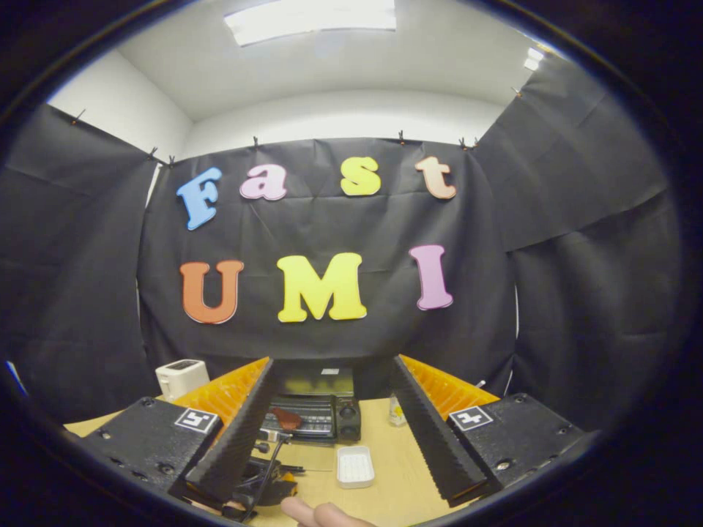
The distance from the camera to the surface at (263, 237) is 0.967 m.
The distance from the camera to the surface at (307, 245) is 0.978 m.
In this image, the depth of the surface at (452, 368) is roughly 0.878 m.
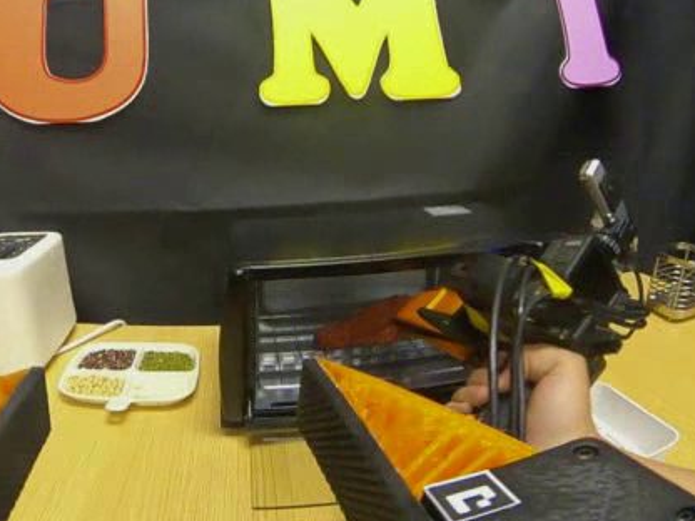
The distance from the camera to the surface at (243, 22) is 0.744 m.
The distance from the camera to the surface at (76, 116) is 0.688 m.
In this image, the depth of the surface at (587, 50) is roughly 0.905 m.
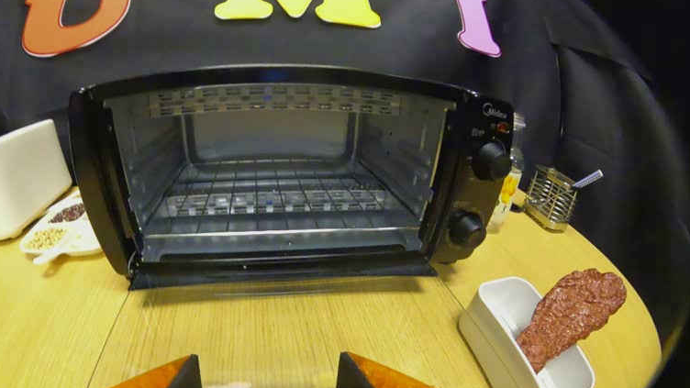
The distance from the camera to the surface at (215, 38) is 0.441 m.
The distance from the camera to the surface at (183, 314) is 0.185 m.
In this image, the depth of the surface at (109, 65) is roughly 0.368 m.
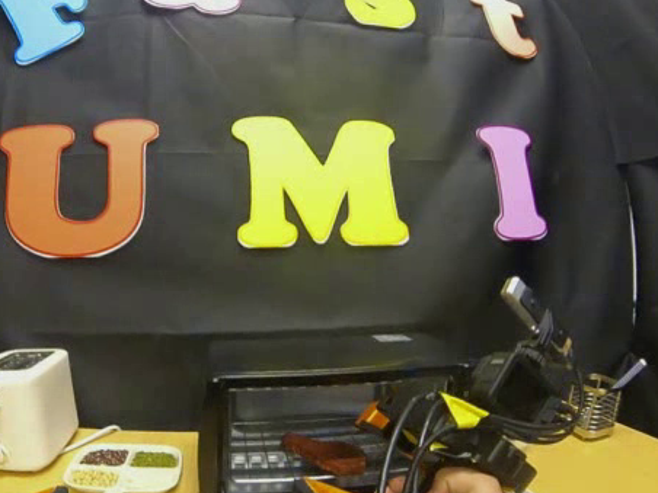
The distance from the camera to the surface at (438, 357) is 0.542 m.
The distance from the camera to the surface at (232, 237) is 0.843 m.
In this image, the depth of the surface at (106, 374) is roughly 0.719 m.
